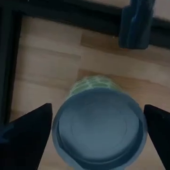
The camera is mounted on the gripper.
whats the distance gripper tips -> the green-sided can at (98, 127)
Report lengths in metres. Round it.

0.01 metres

